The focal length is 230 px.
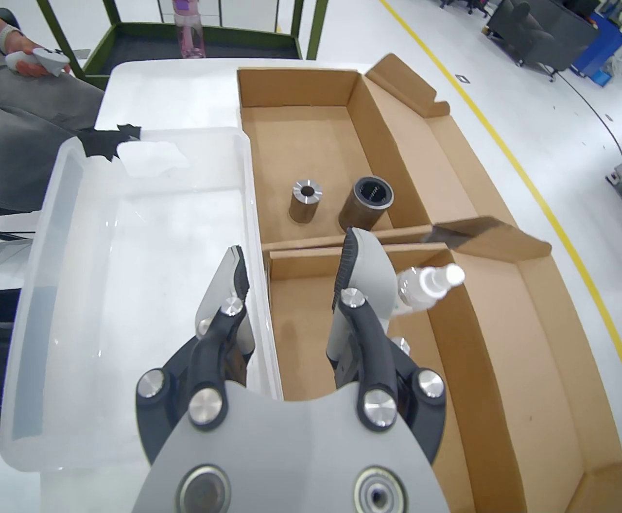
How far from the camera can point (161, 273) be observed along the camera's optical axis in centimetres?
28.8

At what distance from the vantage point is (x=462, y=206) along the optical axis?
0.401m

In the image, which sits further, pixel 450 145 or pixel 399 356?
pixel 450 145

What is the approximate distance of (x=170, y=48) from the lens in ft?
2.514

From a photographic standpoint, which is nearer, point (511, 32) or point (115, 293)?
point (115, 293)

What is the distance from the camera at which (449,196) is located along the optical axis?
1.156 ft

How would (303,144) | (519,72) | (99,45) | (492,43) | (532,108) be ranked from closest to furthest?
(303,144) → (99,45) → (532,108) → (519,72) → (492,43)

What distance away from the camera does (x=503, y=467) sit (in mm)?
200

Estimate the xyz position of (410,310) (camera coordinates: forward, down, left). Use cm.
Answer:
(22.2, 6.1, -10.4)

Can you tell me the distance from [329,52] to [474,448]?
225.8cm

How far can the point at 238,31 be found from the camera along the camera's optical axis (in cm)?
80.2

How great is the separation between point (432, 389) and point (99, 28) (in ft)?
8.517

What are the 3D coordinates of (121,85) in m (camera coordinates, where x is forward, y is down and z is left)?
(0.412, -0.307, 0.341)

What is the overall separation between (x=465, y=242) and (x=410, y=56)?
2.441 meters

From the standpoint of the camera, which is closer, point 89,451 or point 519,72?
point 89,451

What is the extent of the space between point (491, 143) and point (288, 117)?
182.8 centimetres

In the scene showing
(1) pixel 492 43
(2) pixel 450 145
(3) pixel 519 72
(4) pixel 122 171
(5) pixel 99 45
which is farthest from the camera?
(1) pixel 492 43

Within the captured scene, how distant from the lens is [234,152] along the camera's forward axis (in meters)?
0.290

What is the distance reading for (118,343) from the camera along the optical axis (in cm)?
25.1

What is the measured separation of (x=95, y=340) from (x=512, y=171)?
2127 millimetres

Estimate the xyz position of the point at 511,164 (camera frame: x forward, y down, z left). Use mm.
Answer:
(1493, -573, -1439)

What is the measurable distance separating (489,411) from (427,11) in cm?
408.5

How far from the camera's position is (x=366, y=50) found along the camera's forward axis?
71.12 inches
